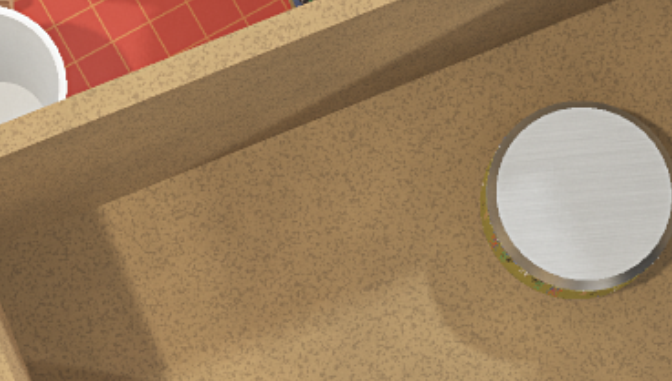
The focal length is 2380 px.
> Which is farther away in this picture, the surface at (31, 141) or the surface at (466, 68)?
The surface at (466, 68).
> Estimate how far from the lens the surface at (79, 168) is. Answer in mm.
972 mm.
> The surface at (369, 294): more than 500 mm from the lens or not?
Yes.
